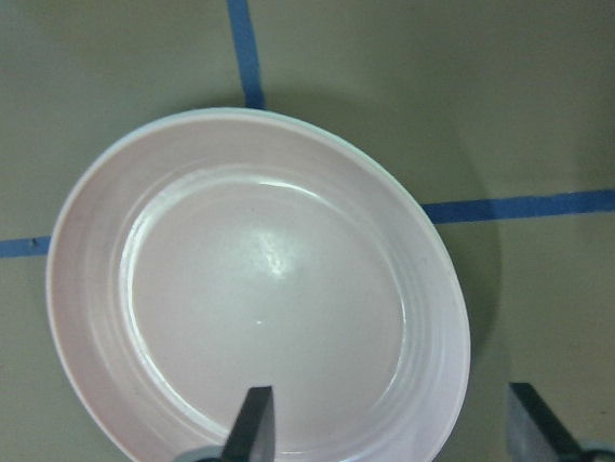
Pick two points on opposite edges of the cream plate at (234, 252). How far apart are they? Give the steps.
True size: about 19.7 cm
Opposite edges: (48, 297), (462, 297)
Size in the image = 462 - 48 = 414 px
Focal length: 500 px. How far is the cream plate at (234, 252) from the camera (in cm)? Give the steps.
Depth = focal length * true size / size in the image = 500 * 19.7 / 414 = 23.8 cm
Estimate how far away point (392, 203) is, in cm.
20.9
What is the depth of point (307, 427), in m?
0.268
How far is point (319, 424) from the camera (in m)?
0.266
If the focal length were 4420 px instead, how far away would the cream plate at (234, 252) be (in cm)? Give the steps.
Depth = focal length * true size / size in the image = 4420 * 19.7 / 414 = 210.3 cm
